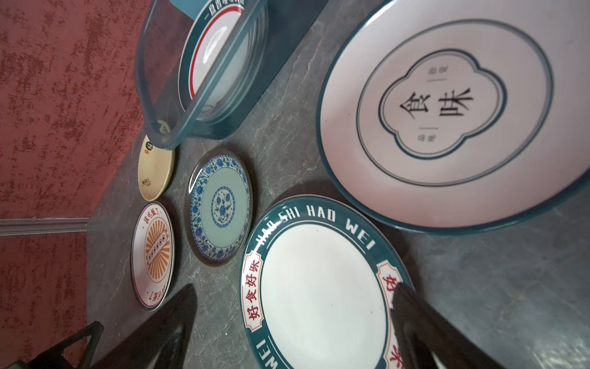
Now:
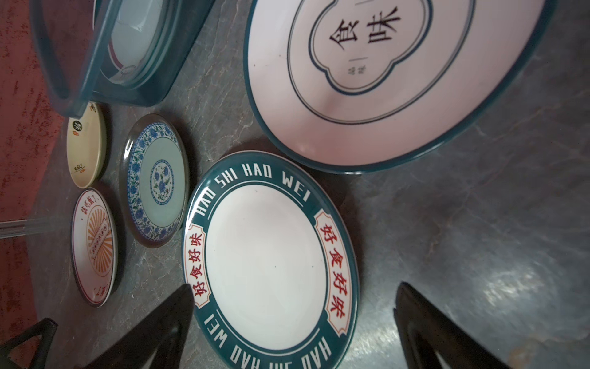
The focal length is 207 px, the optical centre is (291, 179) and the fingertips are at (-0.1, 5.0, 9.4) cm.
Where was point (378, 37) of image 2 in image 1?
[450, 112]
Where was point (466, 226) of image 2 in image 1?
[541, 301]
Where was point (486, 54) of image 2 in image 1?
[566, 145]
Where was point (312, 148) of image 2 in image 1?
[377, 202]
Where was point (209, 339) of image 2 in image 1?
[260, 364]
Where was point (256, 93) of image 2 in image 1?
[325, 144]
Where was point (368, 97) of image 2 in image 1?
[437, 164]
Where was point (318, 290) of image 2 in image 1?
[376, 337]
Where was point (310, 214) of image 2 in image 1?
[372, 262]
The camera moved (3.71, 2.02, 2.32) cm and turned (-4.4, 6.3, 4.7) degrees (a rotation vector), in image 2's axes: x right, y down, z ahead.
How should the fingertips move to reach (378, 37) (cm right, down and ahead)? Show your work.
Same point in image 1: (450, 112)
Lens distortion: small, but non-square pixels can throw off triangulation
Estimated depth ≈ 13.4 cm
Right of the camera ≈ 5.7 cm
Down from the camera ≈ -8.6 cm
From the fingertips = (right, down, depth) - fingertips = (5.7, -8.6, 13.4) - (-0.1, 5.0, 9.4) = (5.8, -13.6, 4.0) cm
Would closing now pinch that exact spot? no
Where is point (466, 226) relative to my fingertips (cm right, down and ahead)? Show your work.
Same point in image 1: (541, 301)
Lens distortion: small, but non-square pixels can throw off triangulation
Estimated depth ≈ 11.8 cm
Right of the camera ≈ 10.0 cm
Down from the camera ≈ 2.5 cm
From the fingertips = (right, down, depth) - fingertips = (10.0, 2.5, 11.8) - (-0.1, 5.0, 9.4) = (10.1, -2.5, 2.4) cm
Would closing now pinch that exact spot? no
